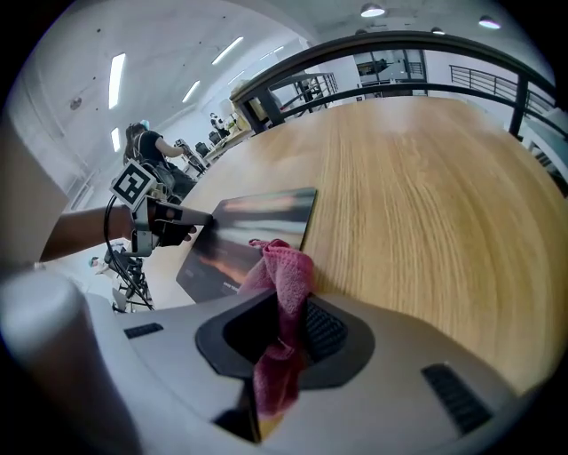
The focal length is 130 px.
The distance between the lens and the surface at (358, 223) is 13 cm.
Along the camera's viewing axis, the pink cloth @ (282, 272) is 10 cm out.
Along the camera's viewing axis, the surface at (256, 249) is 17 cm out.
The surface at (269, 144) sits 41 cm from the camera.
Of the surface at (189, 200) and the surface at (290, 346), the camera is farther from the surface at (189, 200).
